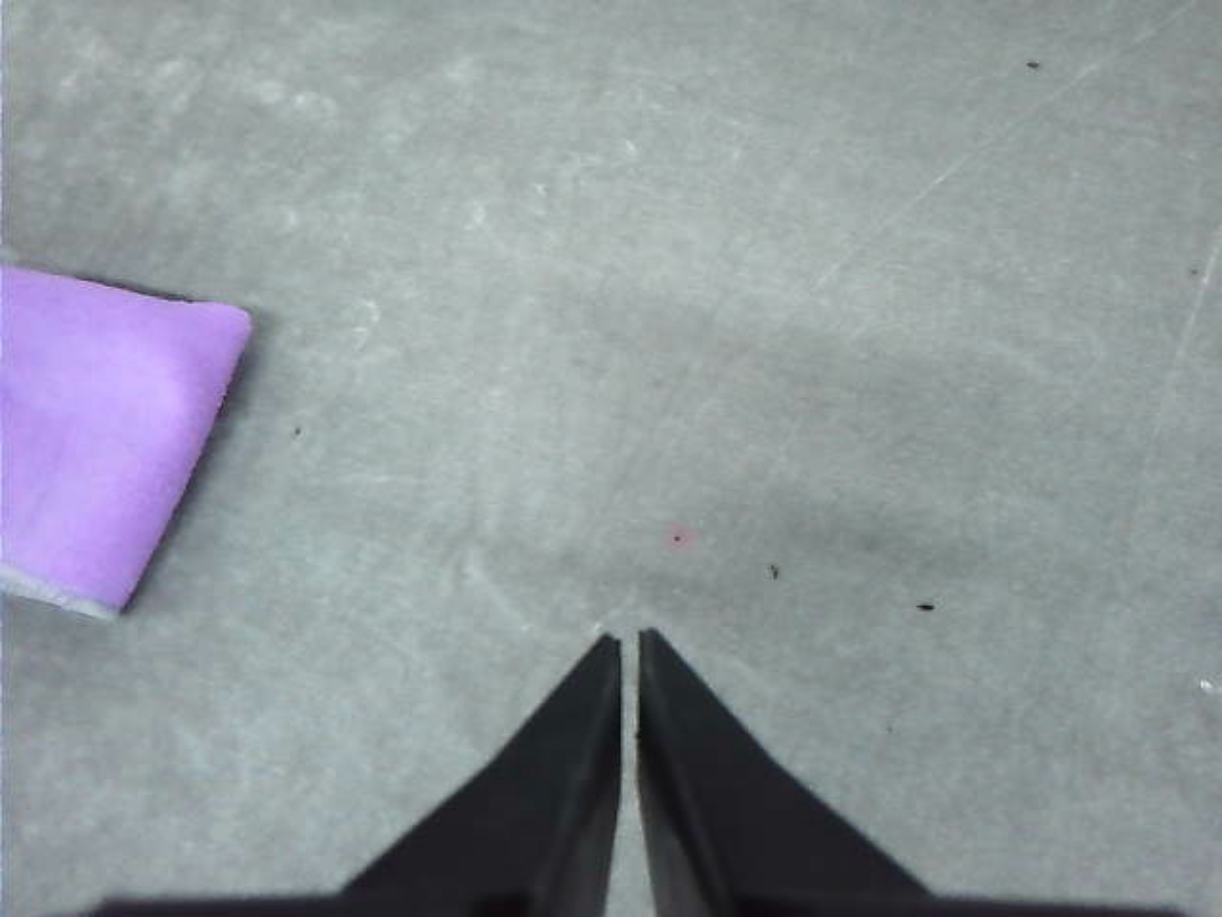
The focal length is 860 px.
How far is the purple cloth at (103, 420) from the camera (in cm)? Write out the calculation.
Real span: about 11.7 cm
Opposite edges: (72, 605), (126, 291)
Apparent span = sqrt((126 - 72)^2 + (605 - 291)^2) = 319 px
Distance = focal length * real span / apparent span = 860 * 11.7 / 319 = 31.5 cm
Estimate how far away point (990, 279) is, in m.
0.344
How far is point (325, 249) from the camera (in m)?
0.375
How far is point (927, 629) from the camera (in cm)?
30.1
